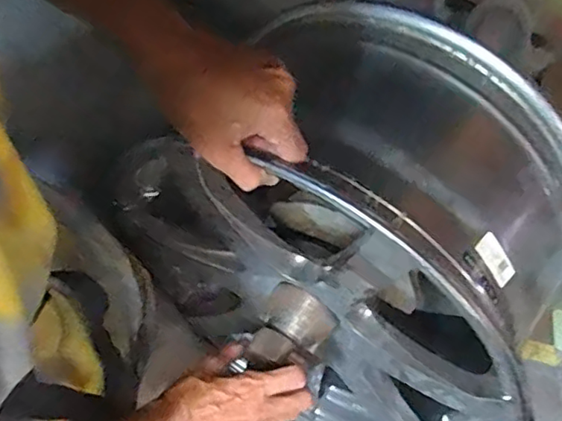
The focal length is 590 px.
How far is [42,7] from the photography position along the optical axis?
0.950m

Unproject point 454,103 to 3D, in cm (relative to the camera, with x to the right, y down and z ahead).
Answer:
(15.2, -9.0, 52.7)

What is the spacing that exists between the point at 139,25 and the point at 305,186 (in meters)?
0.156

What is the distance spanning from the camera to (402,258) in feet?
1.425

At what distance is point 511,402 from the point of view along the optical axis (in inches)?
18.95

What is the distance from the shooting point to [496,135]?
520 mm

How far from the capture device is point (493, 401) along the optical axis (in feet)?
1.623

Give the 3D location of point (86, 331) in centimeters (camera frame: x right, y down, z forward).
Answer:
(-15.0, 9.6, 45.5)

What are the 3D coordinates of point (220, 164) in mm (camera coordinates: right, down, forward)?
(-44, -31, 446)

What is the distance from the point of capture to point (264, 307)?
0.676 meters

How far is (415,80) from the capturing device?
0.542 metres

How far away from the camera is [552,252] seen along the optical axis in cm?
55.5

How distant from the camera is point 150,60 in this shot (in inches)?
16.32
